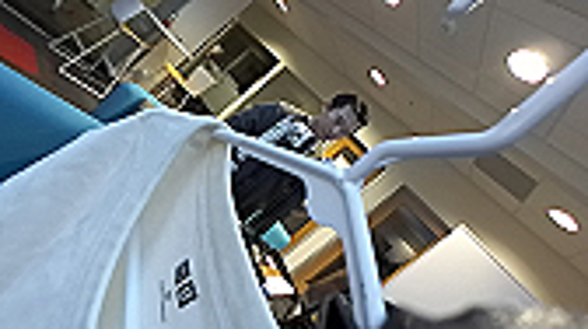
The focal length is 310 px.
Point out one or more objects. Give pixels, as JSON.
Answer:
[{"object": "hanger", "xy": [351, 187]}, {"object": "person", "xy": [281, 145]}, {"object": "T-shirt", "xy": [113, 229]}]

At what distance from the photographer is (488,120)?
9.309 feet
